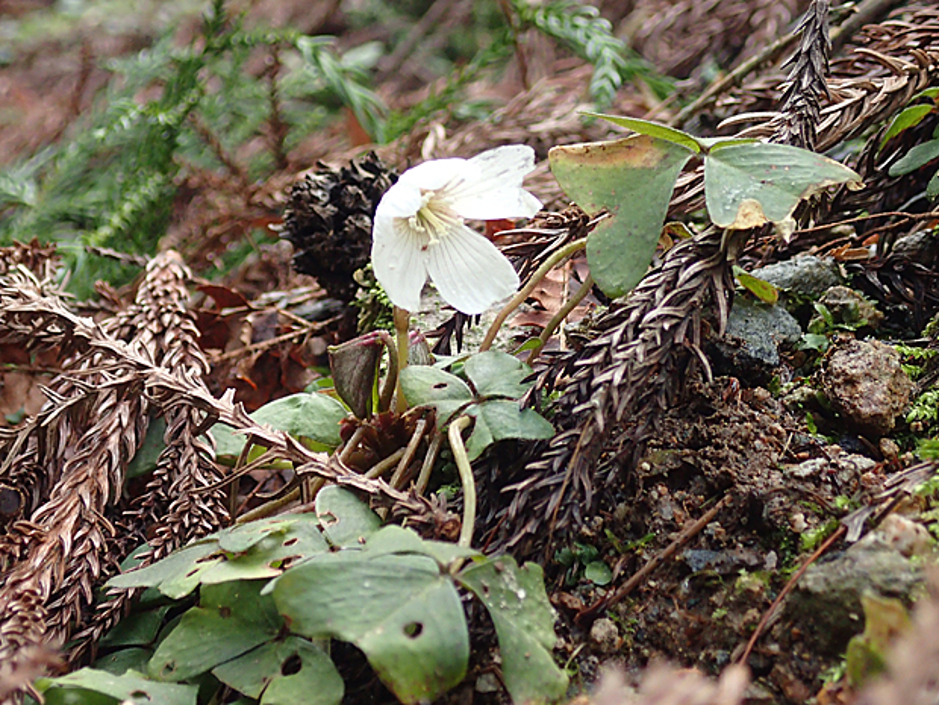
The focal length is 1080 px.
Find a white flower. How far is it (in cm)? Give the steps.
Position in the image: (444, 232)
Endpoints: (391, 300), (523, 146)
Span in pixels = √((523 − 391)² + (300 − 146)²) = 203 px
True span ≈ 3.8 cm
Depth = focal length × true span ÷ span in pixels = 1080 × 3.8 ÷ 203 = 20.2 cm
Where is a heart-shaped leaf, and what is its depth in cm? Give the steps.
Position in the image: (624, 197)
Endpoints: (620, 294), (621, 140)
Span in pixels = √((621 − 620)² + (294 − 140)²) = 154 px
True span ≈ 2.8 cm
Depth = focal length × true span ÷ span in pixels = 1080 × 2.8 ÷ 154 = 19.6 cm
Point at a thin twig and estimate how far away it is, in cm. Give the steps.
Position in the image: (651, 564)
Endpoints: (579, 622), (729, 499)
Span in pixels = √((729 − 579)² + (622 − 499)²) = 194 px
True span ≈ 3.3 cm
Depth = focal length × true span ÷ span in pixels = 1080 × 3.3 ÷ 194 = 18.4 cm
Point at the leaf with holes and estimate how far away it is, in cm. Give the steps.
Position in the image: (232, 555)
Endpoints: (108, 585), (320, 532)
Span in pixels = √((320 − 108)² + (585 − 532)²) = 219 px
True span ≈ 3.7 cm
Depth = focal length × true span ÷ span in pixels = 1080 × 3.7 ÷ 219 = 18.2 cm
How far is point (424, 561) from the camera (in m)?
0.17
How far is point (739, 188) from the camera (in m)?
0.19
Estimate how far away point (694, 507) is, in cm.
19.9
